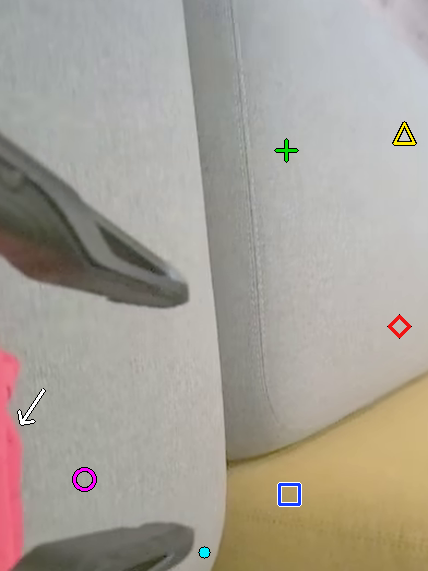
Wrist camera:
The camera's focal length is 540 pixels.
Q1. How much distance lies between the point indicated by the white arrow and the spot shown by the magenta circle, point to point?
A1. 56 mm

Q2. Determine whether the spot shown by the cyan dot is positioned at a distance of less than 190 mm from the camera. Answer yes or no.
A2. no

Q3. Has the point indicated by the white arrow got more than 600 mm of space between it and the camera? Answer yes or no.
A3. no

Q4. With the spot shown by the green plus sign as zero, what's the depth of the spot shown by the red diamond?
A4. 222 mm

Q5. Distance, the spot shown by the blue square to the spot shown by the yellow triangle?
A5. 551 mm

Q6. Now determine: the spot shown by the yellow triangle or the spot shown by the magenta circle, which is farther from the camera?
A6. the spot shown by the yellow triangle

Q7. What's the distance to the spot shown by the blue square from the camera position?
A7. 510 mm

